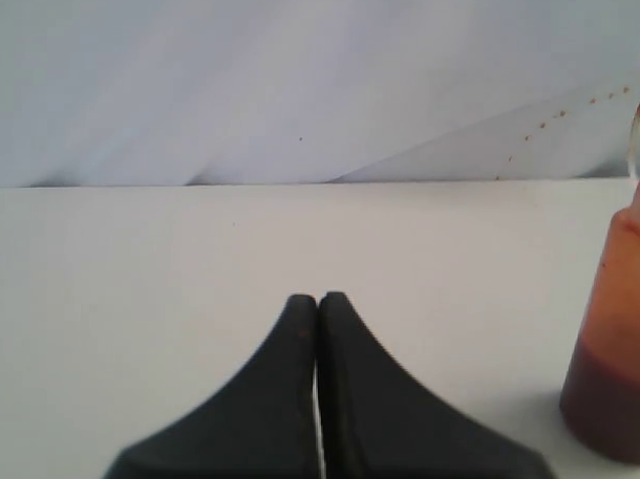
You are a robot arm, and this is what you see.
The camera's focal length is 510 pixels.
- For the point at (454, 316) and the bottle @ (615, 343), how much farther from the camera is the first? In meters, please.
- about 0.158 metres
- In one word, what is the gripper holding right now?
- Nothing
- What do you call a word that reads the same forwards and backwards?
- A palindrome
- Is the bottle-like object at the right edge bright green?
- No, it's orange and dark reddish-brown.
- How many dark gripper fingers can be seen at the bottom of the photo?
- There are two dark gripper fingers.
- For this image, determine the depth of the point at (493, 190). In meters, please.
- about 0.704 metres
